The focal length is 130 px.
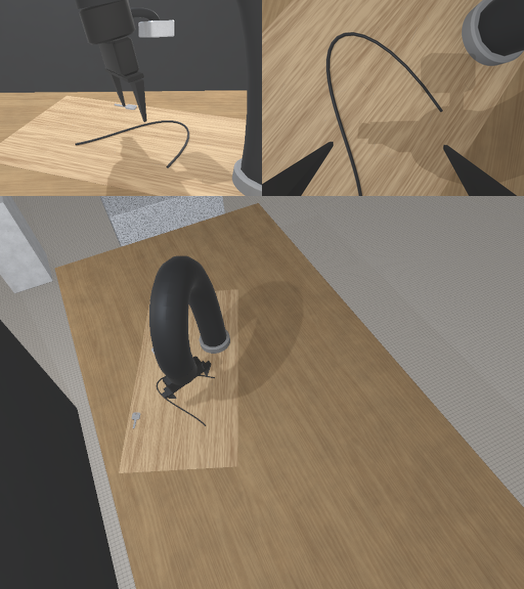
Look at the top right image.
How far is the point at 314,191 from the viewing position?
0.15 metres

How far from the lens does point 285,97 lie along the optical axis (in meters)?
0.15

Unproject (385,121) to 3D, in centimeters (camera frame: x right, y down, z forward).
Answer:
(-1.0, 3.0, 16.8)

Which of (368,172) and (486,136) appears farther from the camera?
(486,136)

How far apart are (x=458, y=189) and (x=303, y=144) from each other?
0.676 feet

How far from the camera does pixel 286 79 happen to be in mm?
152

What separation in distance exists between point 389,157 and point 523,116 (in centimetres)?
20.7

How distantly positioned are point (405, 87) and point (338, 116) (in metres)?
0.09

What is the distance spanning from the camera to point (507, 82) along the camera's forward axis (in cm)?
19.8

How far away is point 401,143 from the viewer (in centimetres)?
17.1

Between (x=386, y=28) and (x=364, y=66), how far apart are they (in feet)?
0.18

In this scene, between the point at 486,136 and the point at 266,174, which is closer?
the point at 266,174

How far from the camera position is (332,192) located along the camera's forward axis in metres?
0.16

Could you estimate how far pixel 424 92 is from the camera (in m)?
0.18

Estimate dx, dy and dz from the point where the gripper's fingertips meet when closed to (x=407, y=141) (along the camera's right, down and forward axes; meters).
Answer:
(0.022, 0.016, 0.060)

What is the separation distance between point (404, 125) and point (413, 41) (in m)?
0.11

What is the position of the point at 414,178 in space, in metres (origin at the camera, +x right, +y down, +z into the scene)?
(0.027, 0.104, 0.173)

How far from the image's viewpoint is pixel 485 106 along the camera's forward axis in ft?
0.63

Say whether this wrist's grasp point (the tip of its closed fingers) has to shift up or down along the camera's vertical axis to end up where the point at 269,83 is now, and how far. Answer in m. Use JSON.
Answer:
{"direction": "up", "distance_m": 0.055}

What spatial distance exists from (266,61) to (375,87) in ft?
0.40

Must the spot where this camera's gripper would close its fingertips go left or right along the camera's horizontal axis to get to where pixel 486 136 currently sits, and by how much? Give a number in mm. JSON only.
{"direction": "right", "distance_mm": 137}

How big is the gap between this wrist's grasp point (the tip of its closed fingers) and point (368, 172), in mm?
78

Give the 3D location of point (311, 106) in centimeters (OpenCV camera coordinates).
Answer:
(-9.5, 0.9, 15.5)

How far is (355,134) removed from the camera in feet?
0.53
